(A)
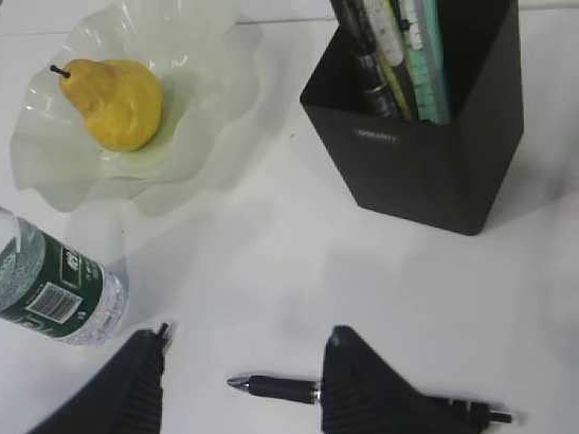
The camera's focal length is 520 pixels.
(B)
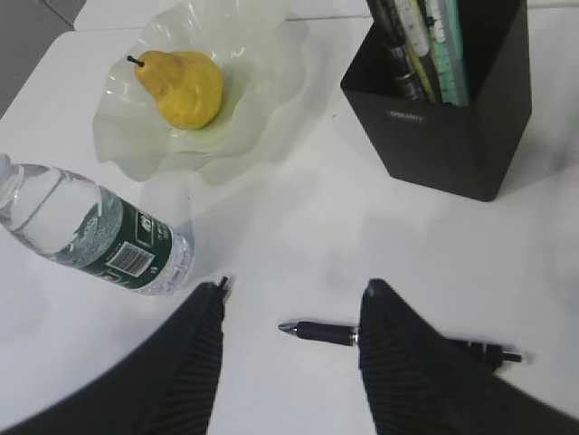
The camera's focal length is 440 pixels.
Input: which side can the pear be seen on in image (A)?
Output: left
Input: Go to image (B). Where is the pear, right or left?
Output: left
